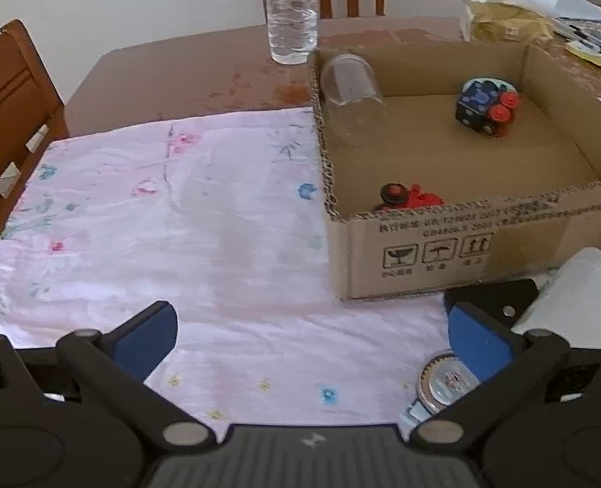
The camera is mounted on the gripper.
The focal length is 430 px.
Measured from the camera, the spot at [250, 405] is 23.7 centimeters away.
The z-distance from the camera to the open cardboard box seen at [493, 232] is 23.8 centimeters.
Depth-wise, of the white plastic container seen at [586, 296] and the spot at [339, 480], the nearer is the spot at [339, 480].
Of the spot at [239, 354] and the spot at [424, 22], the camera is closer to the spot at [239, 354].
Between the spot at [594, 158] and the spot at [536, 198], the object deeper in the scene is the spot at [594, 158].
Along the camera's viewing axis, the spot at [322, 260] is 30.5 centimeters out.
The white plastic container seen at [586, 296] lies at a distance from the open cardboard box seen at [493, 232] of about 6.9 centimeters.
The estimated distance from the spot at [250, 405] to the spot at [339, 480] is 19.7 centimeters.
